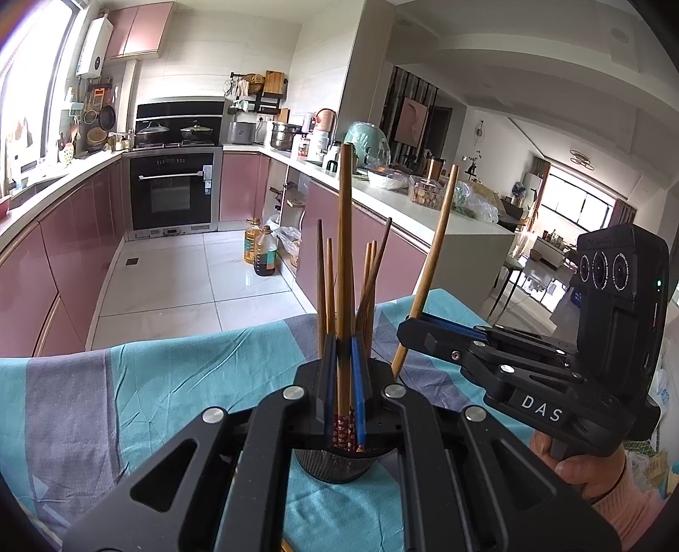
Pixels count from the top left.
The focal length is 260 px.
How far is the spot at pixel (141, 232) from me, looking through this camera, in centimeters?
approximately 175.3 cm
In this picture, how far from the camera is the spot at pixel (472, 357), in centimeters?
approximately 11.8 cm
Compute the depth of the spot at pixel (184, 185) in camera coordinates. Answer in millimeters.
approximately 1789 mm
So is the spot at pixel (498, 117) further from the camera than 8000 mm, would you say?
no
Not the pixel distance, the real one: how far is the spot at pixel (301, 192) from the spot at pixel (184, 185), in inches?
approximately 43.8 in
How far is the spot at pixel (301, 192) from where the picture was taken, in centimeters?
approximately 152.7 cm
